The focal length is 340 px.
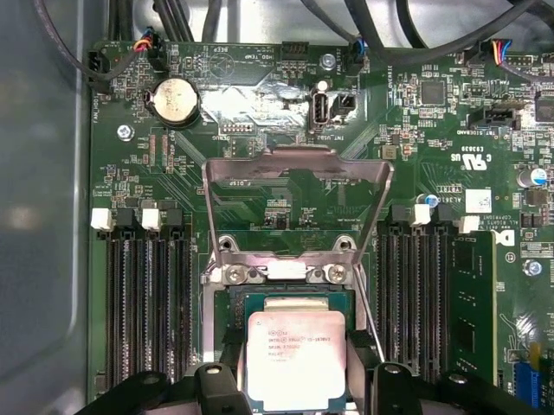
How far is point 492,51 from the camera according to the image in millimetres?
153

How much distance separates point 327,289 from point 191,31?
0.483 feet

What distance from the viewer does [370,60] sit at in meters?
0.17

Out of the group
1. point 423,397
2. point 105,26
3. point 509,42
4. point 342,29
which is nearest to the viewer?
point 423,397

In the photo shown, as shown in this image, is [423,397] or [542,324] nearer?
[423,397]

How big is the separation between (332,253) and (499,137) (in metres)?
0.10

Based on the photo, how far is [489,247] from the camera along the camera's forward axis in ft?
0.44

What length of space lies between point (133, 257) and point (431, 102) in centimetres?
16.0

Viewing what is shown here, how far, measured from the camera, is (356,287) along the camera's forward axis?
0.531ft

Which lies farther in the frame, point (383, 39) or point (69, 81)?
point (383, 39)

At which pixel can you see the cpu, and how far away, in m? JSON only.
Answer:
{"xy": [296, 358], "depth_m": 0.144}

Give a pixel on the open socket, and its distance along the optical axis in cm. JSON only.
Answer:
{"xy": [235, 304], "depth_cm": 15.6}

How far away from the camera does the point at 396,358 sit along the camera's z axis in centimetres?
16.1

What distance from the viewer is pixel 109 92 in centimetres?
15.9

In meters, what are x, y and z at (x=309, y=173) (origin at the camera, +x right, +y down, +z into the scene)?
(0.015, -0.018, 0.163)

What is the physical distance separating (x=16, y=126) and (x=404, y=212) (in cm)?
14.9

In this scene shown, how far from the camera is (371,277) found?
162 millimetres

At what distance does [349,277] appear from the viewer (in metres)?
0.16

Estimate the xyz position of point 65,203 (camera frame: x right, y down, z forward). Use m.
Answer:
(-0.089, -0.003, 0.143)
